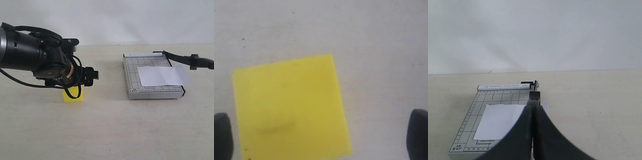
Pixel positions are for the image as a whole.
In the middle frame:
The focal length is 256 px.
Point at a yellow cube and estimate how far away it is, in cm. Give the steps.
Location: (290, 113)
Endpoints: (238, 123), (342, 104)
Apparent size = √((342 - 238)² + (123 - 104)²) = 106 px
Real size ≈ 6.2 cm
Distance = focal length · real size / apparent size = 256 · 6.2 / 106 = 15.0 cm
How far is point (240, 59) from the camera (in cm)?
22.0
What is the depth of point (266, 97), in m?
0.154
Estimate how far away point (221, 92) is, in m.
0.212
